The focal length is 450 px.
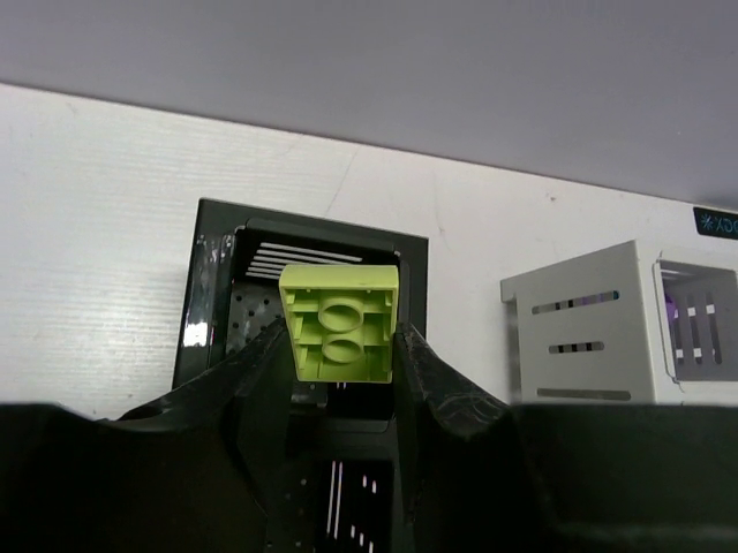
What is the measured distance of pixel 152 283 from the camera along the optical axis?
11.56 inches

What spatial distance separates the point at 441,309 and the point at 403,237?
0.538 ft

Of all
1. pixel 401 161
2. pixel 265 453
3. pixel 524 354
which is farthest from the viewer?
pixel 401 161

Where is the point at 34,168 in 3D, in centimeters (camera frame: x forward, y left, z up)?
(28.3, 20.6, 7.1)

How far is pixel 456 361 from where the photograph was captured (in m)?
0.361

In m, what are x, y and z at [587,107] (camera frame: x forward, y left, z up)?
(0.330, -0.167, 0.128)

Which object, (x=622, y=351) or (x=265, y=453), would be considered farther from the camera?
(x=622, y=351)

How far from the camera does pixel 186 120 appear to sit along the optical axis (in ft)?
1.064

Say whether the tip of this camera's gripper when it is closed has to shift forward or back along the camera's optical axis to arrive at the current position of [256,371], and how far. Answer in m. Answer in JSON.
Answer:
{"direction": "back", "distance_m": 0.051}

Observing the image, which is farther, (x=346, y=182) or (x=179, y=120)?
(x=346, y=182)

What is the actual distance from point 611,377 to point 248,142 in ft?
0.973

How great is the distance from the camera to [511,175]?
0.422 meters

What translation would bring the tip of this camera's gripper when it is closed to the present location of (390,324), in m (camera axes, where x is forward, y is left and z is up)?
(-0.016, -0.014, 0.004)

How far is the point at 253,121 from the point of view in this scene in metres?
0.338

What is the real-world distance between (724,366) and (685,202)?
28.0cm

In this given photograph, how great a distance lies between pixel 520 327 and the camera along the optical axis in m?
0.363

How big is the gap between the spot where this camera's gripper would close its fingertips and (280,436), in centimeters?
4.2

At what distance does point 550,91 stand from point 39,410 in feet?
1.139

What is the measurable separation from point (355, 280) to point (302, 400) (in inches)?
3.48

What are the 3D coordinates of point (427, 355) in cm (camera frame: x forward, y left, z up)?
(11.0, -1.6, -1.8)

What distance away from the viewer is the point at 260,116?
13.13 inches

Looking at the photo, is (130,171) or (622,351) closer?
(622,351)

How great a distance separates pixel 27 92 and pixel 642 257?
1.321 feet

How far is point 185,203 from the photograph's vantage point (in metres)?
0.312

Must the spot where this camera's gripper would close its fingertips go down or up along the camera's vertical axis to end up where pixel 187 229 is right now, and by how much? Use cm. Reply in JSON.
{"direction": "up", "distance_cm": 5.2}

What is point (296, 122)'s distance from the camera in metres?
0.342

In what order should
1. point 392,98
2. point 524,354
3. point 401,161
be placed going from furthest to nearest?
point 401,161 > point 524,354 > point 392,98
